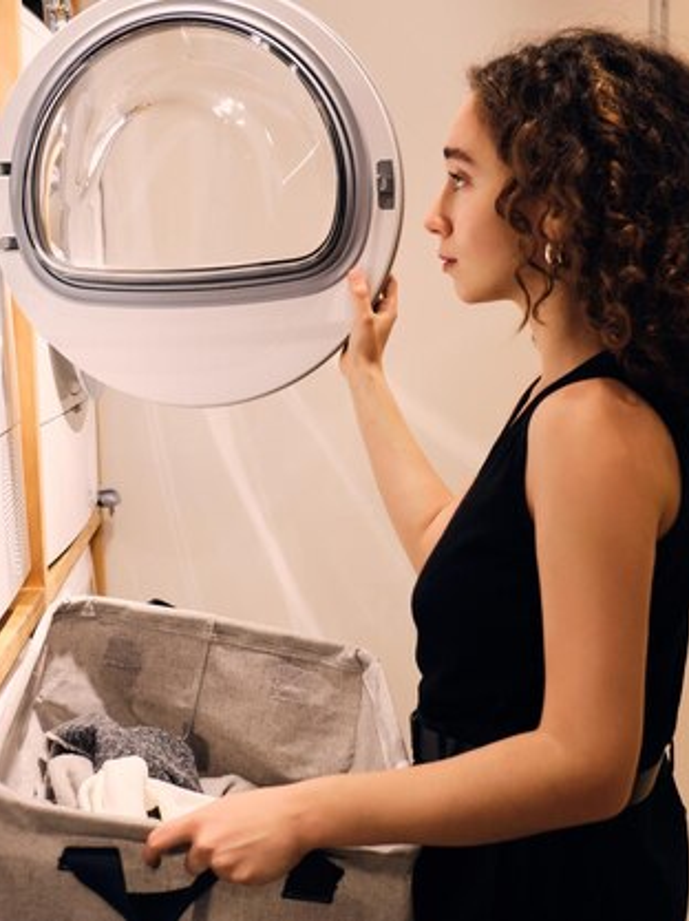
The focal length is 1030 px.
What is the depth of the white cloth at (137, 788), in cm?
111.7
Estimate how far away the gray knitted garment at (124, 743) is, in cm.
122.8
